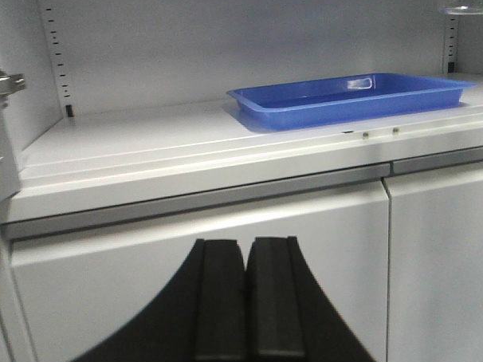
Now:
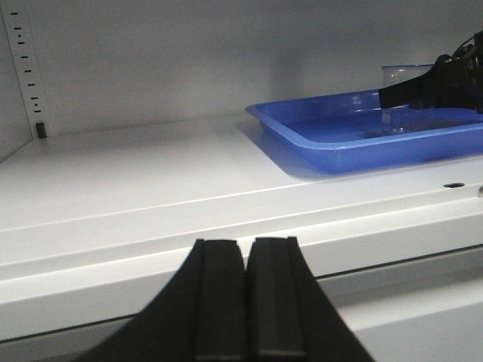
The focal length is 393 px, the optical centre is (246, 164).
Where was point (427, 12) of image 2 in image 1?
[373, 18]
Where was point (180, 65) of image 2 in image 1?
[177, 61]
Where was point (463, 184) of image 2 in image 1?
[353, 131]
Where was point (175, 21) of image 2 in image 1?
[173, 26]
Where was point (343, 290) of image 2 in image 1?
[276, 191]
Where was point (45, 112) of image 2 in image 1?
[72, 96]
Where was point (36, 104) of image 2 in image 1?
[66, 90]
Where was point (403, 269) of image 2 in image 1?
[312, 178]
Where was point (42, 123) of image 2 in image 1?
[70, 105]
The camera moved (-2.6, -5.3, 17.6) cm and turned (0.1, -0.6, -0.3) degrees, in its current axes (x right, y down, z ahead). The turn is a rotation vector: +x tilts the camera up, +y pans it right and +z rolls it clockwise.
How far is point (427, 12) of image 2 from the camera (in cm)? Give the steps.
In image 1: (373, 18)
Lens distortion: small
Without the rotation = (373, 18) rotated by (-0.1, 0.6, 0.3) degrees = (378, 19)
Parallax in x = 378 − 427 = -49 px
Pixels from centre = 378 − 246 = 132 px
Depth = (focal length × move right − pixels from centre × move ahead) ÷ parallax = (393 × (-2.6) − 132 × 17.6) ÷ (-49) = (-1021.8 − 2323.2) ÷ (-49) = -3345 ÷ (-49) = 68.3 cm
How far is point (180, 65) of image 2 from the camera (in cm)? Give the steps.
In image 1: (177, 61)
Lens distortion: small
Without the rotation = (177, 61) rotated by (-0.1, 0.6, 0.3) degrees = (182, 62)
Parallax in y = 62 − 65 = -3 px, too small to triangulate
Depth ≈ 62.3 cm
